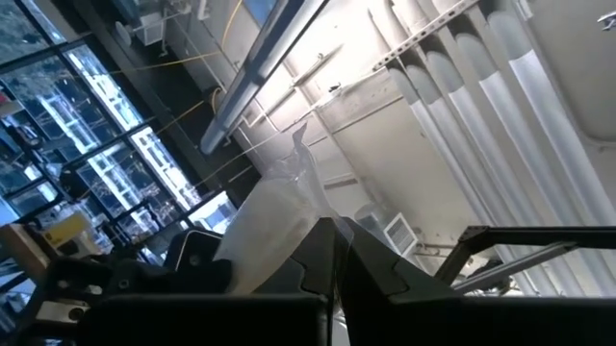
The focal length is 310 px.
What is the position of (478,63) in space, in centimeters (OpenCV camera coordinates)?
(73.9, -49.1, 135.4)

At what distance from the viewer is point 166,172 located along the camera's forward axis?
164.18 inches

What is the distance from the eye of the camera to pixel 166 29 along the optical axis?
13.901 feet

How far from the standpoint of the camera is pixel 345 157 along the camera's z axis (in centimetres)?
341.5

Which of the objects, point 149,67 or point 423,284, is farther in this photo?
point 149,67

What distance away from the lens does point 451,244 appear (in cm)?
299.8

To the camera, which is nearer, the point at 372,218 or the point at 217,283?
the point at 217,283

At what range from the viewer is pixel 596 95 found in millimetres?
1346

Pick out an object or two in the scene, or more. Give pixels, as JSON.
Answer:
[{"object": "pale bag", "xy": [274, 216]}]

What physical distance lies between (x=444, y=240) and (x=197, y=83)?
12.770 ft

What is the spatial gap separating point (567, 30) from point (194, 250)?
1698 millimetres

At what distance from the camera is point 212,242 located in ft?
0.808

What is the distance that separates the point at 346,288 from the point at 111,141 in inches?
180.61

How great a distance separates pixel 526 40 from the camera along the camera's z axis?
4.109 feet

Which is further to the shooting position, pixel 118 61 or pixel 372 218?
pixel 118 61

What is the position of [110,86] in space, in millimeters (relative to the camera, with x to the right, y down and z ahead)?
(-2582, -1151, 3992)

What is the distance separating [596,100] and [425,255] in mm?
2321

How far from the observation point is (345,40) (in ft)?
7.901
